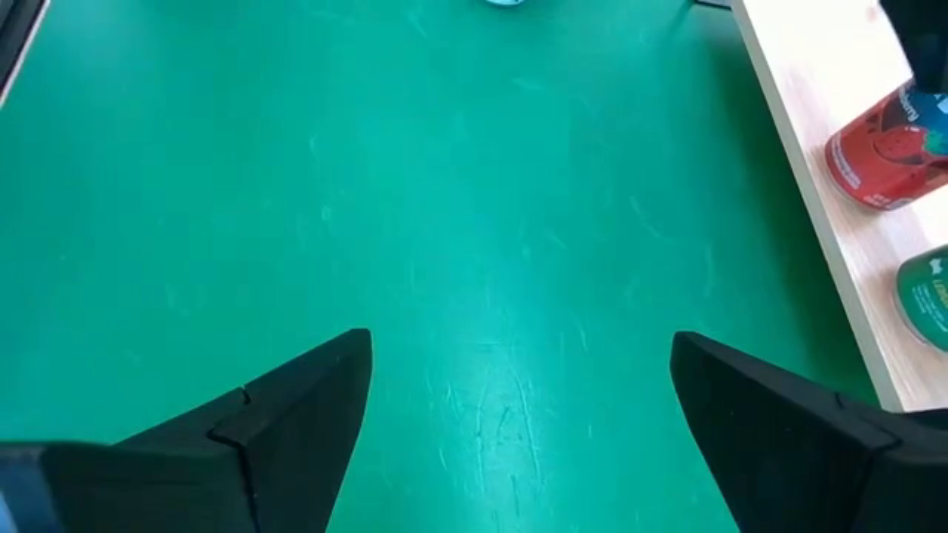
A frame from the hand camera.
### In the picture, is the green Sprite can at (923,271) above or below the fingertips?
Above

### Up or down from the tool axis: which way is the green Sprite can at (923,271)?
Down

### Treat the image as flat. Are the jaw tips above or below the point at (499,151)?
Below

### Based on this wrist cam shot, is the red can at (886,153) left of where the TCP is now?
No

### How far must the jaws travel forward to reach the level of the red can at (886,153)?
206 mm

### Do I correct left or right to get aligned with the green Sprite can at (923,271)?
Right

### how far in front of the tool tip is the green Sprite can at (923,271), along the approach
172 mm

